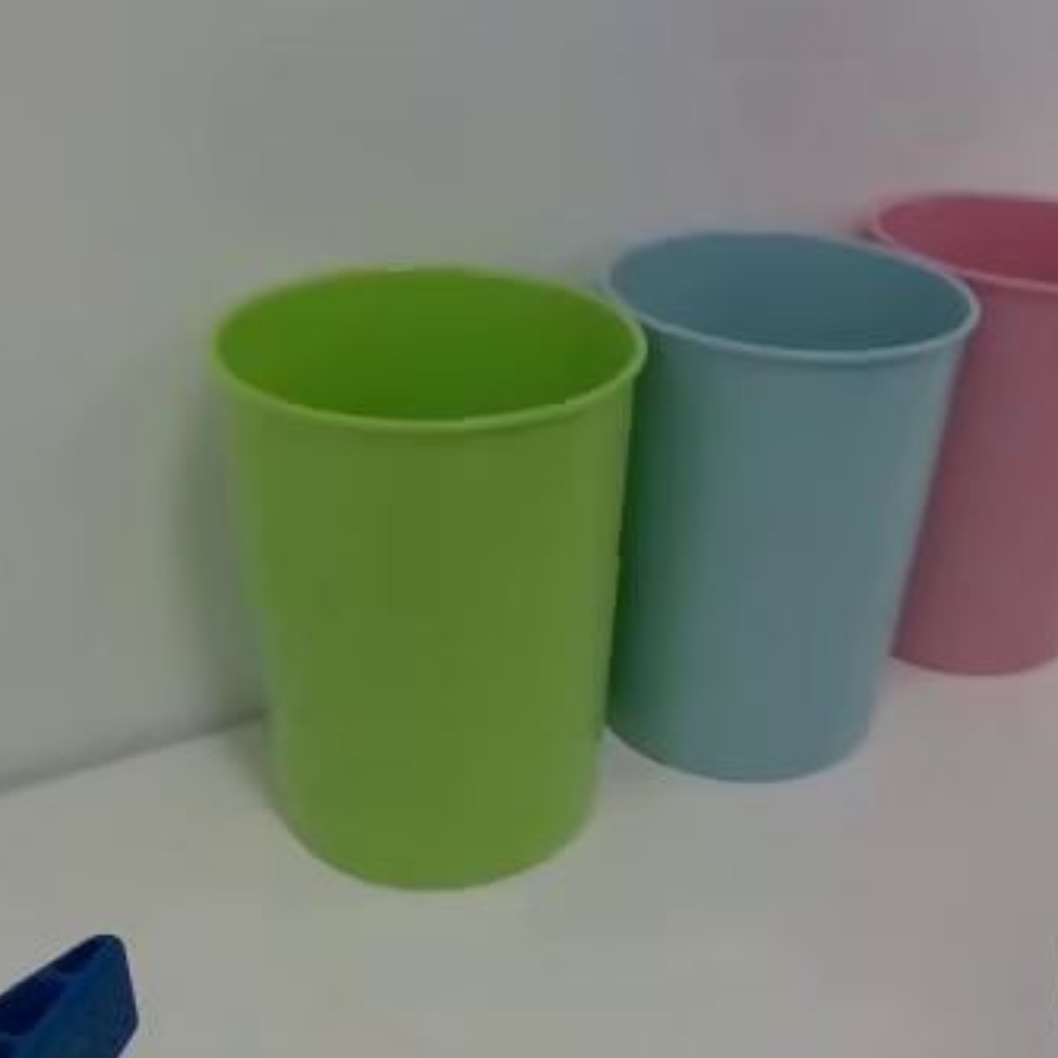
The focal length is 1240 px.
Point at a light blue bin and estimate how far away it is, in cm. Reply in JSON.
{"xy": [787, 440], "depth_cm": 49.7}
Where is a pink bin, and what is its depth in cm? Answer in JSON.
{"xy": [1050, 399], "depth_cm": 59.2}
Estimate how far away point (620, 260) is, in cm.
56.3
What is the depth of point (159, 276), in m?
0.50
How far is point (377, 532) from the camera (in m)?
0.43
